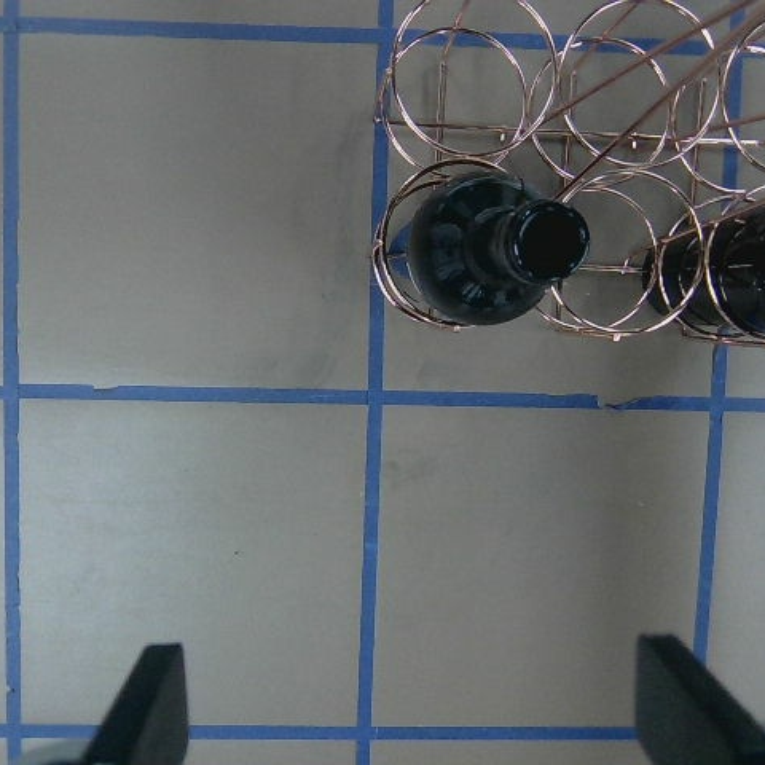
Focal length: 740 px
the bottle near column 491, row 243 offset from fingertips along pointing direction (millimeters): 121
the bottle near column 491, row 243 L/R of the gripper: right
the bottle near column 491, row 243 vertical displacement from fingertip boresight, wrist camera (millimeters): 99 up
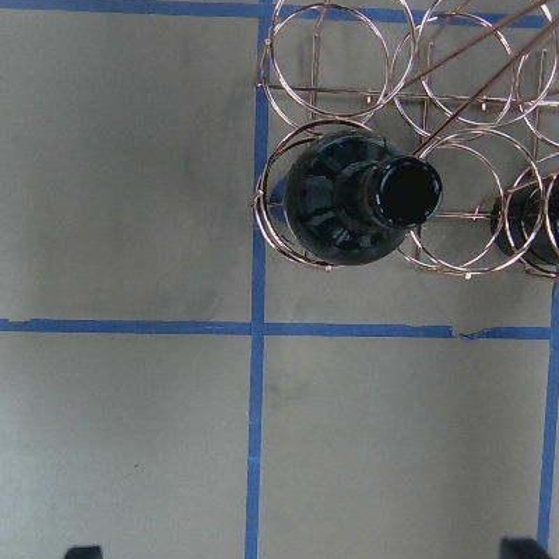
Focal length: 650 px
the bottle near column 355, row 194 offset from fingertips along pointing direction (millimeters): 127
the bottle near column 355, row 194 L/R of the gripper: right
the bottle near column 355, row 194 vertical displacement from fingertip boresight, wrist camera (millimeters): 100 up
